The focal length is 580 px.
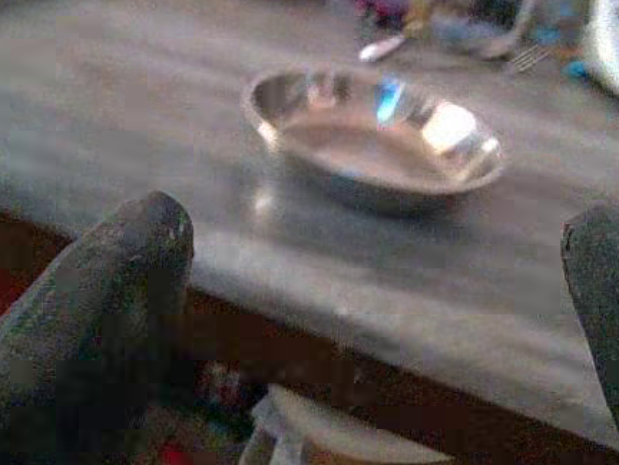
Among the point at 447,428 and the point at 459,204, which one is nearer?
the point at 447,428

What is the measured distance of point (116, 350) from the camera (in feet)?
0.23

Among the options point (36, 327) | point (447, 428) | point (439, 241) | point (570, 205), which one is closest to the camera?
point (36, 327)

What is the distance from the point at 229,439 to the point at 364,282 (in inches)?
32.98

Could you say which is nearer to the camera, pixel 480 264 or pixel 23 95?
pixel 480 264

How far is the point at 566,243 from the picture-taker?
0.10 m

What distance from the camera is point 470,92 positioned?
0.46 metres

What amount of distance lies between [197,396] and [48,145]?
30.22 inches

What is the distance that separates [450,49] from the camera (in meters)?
0.56

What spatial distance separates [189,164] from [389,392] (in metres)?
0.14

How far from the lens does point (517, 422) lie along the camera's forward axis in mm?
200

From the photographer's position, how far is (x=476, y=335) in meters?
0.21

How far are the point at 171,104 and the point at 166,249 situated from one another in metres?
0.25

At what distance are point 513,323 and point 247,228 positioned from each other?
0.363ft

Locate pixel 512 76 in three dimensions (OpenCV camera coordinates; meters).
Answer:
(0.189, -0.145, 0.521)

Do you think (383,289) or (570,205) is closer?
(383,289)

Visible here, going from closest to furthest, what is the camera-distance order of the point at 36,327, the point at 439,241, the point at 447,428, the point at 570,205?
the point at 36,327 → the point at 447,428 → the point at 439,241 → the point at 570,205

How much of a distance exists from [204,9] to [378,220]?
0.33 meters

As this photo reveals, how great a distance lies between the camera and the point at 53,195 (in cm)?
22.8

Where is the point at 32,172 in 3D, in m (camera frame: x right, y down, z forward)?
(-0.114, -0.025, 0.238)

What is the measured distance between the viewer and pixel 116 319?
71 mm

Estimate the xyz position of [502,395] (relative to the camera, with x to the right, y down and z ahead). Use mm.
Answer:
(66, 56, 199)

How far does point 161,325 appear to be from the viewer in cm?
8.6
